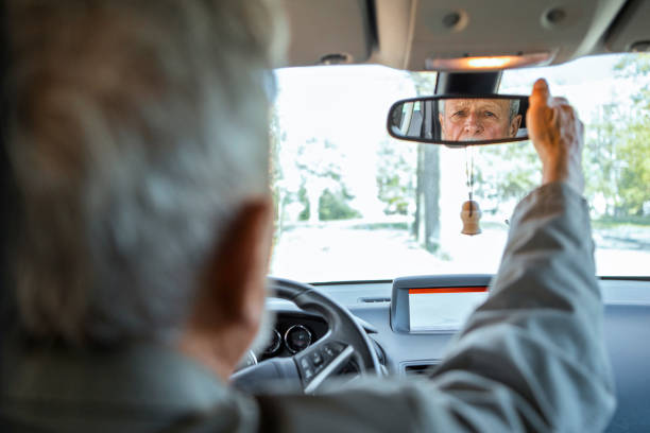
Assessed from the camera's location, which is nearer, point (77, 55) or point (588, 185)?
point (77, 55)

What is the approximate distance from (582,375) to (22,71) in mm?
868

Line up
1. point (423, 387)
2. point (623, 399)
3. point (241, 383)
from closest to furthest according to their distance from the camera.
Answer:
point (423, 387), point (241, 383), point (623, 399)

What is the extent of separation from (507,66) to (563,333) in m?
0.85

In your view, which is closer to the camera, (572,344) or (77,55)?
(77,55)

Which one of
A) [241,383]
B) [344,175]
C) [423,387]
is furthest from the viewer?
[344,175]

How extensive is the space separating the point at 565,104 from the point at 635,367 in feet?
6.64

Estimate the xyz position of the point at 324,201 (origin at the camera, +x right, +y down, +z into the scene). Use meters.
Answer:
(0.00, -0.10, 3.58)

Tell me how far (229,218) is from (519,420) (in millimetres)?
522

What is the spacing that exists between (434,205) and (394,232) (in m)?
0.31

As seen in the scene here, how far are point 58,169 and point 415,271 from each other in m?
2.85

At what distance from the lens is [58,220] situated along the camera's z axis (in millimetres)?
528

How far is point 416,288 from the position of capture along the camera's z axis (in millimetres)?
2502

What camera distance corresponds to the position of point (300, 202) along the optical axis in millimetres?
3469

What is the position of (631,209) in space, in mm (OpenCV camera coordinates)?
(1747, -39, 3184)

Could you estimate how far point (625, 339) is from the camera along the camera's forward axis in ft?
9.00

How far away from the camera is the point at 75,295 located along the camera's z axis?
1.85 feet

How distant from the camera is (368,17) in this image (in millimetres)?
1378

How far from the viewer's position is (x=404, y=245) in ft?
11.5

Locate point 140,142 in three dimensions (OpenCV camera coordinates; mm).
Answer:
(-176, -70, 532)

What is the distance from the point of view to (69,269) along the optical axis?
55 centimetres

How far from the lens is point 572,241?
3.28 feet

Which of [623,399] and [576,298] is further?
[623,399]
